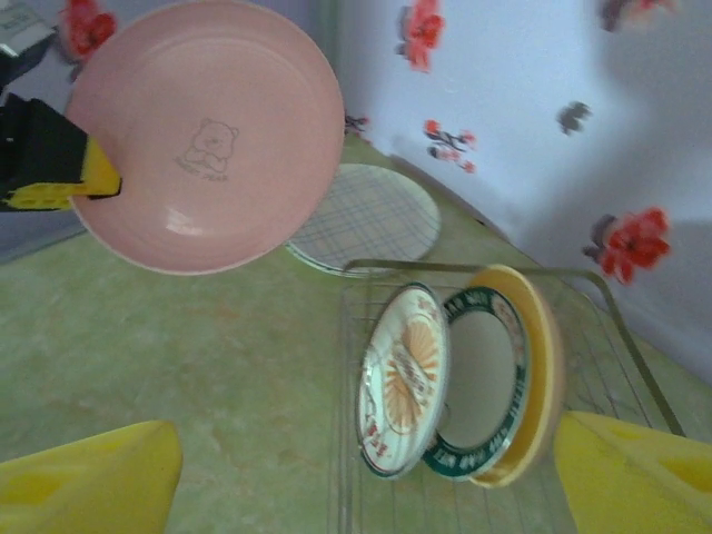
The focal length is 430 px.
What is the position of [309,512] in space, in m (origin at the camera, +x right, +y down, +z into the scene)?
(-0.047, 0.235, 0.413)

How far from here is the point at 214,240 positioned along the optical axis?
0.982ft

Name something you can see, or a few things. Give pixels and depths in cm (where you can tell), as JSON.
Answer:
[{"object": "dish rack", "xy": [467, 268]}, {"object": "grid plate", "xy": [367, 217], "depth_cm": 68.3}]

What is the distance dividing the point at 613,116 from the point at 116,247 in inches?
20.70

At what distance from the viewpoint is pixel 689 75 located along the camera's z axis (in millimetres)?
426

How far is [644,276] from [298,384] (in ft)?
1.486

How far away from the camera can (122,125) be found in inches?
12.44

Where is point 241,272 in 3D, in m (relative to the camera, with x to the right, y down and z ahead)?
(-0.164, 0.006, 0.608)

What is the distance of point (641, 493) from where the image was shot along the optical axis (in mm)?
66

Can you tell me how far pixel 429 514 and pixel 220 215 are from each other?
34.4 cm

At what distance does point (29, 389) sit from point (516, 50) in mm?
704

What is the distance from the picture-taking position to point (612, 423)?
0.084 metres

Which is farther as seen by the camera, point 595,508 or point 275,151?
point 275,151

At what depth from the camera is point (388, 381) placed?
445 millimetres

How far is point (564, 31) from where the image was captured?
0.495m

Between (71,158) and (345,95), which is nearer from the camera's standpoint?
(71,158)

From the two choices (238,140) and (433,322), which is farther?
(433,322)

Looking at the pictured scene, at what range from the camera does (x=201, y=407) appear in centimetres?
47.4
